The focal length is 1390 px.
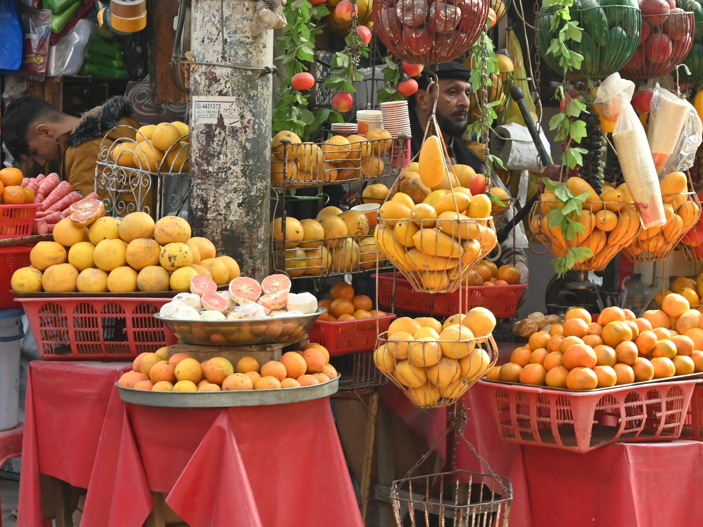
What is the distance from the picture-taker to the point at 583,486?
465 centimetres

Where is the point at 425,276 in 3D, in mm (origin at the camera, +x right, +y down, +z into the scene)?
(249, 43, 4702)

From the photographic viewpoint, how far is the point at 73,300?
4684 mm

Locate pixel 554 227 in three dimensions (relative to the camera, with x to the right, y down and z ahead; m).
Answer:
(0.73, -0.13, 5.06)

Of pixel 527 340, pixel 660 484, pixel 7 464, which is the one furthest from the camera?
pixel 7 464

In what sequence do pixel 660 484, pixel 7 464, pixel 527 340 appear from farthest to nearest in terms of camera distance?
pixel 7 464, pixel 527 340, pixel 660 484

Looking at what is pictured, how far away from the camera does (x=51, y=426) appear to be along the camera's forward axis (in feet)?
15.7

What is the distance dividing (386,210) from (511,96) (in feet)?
7.43

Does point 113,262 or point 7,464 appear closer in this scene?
point 113,262

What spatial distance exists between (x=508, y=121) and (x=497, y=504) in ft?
10.6

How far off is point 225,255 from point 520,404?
118 cm

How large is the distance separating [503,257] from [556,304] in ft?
1.35

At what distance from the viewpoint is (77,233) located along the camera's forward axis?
4.80 meters

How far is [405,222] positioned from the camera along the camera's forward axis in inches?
182

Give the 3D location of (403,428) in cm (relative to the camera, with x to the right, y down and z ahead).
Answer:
(21, 68, 571)

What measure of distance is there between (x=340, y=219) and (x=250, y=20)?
2.73 feet

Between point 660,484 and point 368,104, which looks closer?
point 660,484

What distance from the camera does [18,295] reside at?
4.70 meters

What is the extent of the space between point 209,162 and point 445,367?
1.20 m

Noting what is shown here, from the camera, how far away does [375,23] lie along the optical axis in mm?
4979

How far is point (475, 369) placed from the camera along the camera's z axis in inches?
177

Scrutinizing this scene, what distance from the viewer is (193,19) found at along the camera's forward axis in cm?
500
